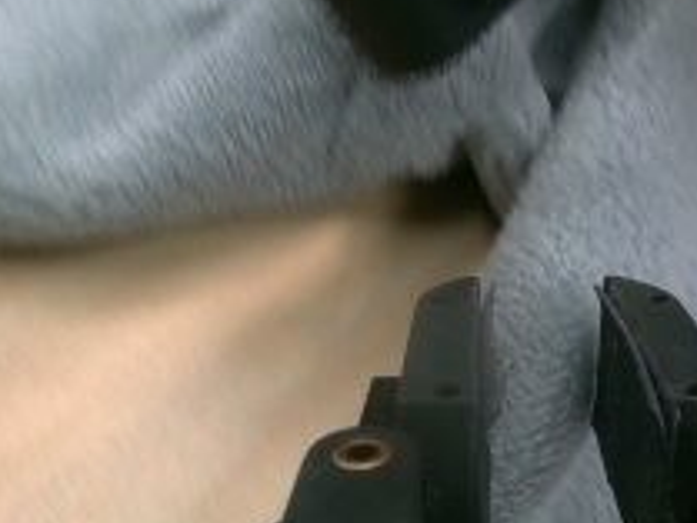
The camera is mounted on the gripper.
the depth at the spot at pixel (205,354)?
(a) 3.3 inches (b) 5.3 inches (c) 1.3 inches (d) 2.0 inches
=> (b)
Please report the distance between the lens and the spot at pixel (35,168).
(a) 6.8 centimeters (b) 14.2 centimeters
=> (b)
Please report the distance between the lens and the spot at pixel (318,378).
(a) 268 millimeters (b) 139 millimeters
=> (b)
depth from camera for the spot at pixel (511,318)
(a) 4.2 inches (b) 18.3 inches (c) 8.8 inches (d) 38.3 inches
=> (a)
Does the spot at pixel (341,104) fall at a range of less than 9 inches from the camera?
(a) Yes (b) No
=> (a)
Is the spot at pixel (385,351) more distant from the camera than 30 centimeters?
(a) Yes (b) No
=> (b)
